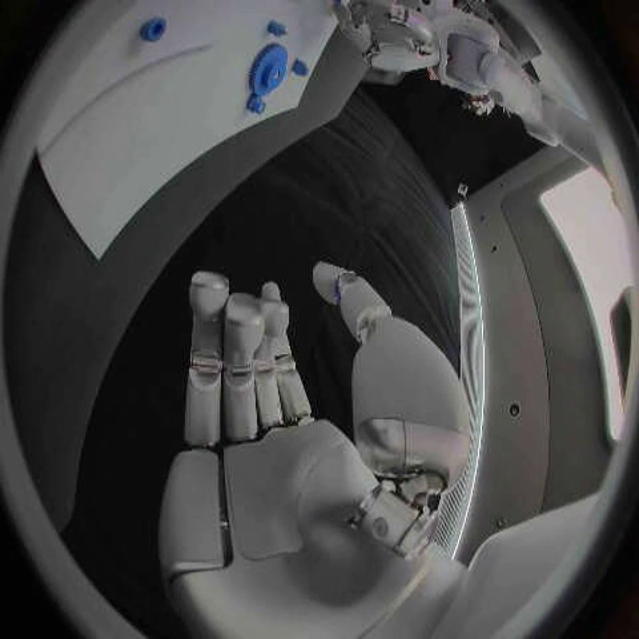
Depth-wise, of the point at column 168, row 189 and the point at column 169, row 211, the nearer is the point at column 168, row 189.
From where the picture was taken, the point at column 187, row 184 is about 17.4 centimetres away.
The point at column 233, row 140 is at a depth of 20.2 centimetres.
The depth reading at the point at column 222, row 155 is 20.5 centimetres.
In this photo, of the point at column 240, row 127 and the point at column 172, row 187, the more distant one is the point at column 240, row 127.
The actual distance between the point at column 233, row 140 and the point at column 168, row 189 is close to 11.9 centimetres.
